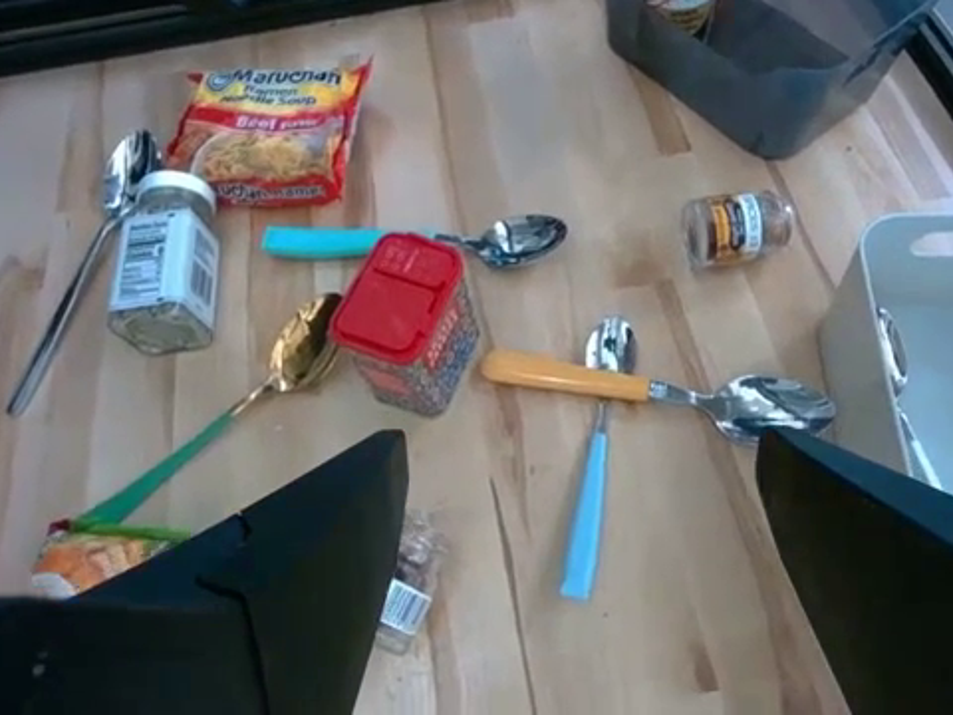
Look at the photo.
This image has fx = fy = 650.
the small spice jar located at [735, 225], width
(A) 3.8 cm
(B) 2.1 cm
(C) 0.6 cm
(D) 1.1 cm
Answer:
(A) 3.8 cm
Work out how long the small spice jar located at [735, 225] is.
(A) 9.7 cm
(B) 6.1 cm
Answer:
(B) 6.1 cm
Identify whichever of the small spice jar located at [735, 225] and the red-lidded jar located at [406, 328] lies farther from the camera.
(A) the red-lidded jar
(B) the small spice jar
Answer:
(B) the small spice jar
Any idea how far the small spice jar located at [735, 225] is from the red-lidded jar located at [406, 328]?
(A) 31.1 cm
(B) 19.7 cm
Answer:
(B) 19.7 cm
